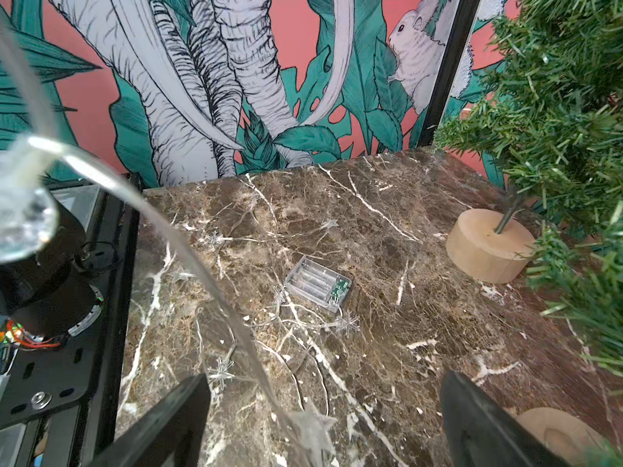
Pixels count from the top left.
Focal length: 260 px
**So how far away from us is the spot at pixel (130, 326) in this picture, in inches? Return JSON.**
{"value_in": 12.1}

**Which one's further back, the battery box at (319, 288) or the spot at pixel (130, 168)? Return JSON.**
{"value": "spot at pixel (130, 168)"}

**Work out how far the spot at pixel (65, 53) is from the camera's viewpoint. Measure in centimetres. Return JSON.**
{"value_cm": 40.6}

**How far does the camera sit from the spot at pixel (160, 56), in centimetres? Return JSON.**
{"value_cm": 44.4}

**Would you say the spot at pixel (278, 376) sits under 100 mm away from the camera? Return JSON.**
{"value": false}

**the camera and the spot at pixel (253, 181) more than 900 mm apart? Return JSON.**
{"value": false}

